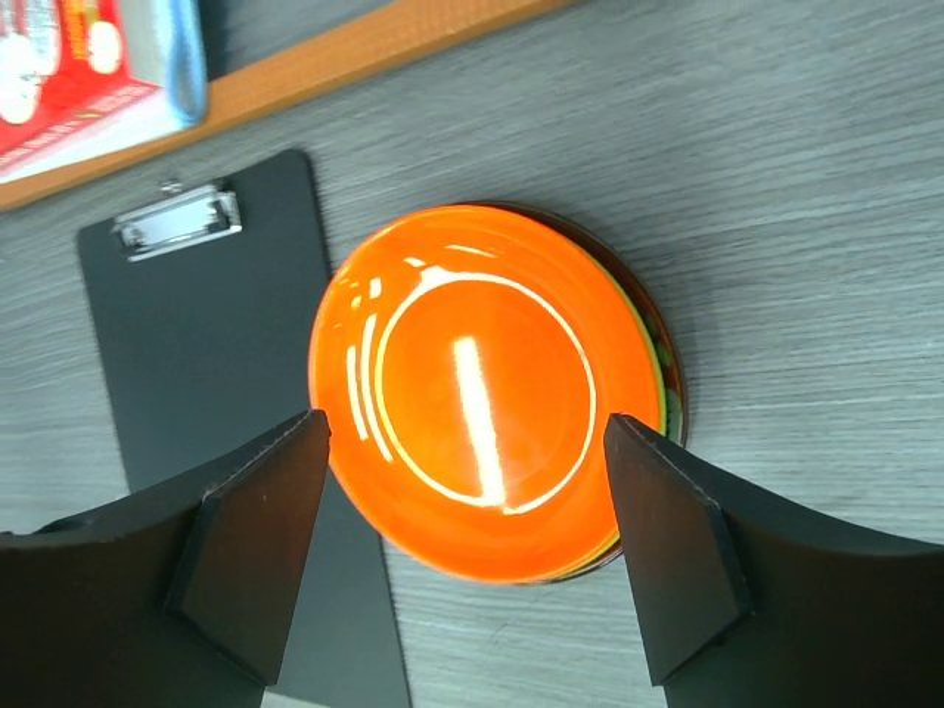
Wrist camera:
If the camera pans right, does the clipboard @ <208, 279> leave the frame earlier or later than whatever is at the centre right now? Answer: earlier
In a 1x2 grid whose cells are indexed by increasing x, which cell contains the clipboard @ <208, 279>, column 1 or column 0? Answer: column 0
